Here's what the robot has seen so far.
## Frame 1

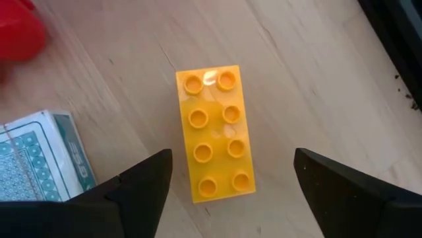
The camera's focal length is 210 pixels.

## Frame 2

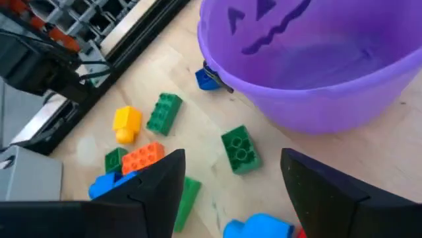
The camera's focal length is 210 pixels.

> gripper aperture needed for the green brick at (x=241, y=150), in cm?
3.2 centimetres
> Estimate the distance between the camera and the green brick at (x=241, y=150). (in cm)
24.3 centimetres
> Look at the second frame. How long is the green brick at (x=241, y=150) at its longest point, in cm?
5.2 centimetres
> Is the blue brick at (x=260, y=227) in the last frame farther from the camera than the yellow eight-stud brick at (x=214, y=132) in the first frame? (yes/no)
yes
